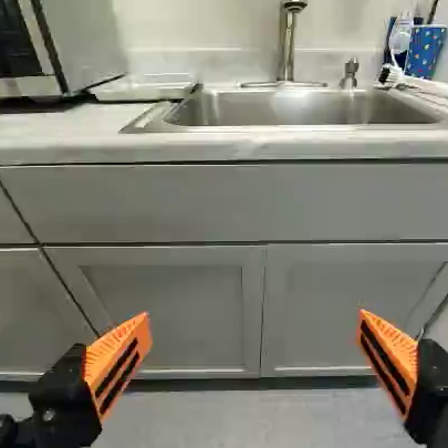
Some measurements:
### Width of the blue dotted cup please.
7.7 centimetres

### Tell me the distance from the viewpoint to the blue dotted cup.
68.3 centimetres

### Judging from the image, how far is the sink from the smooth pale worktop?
66.1 centimetres

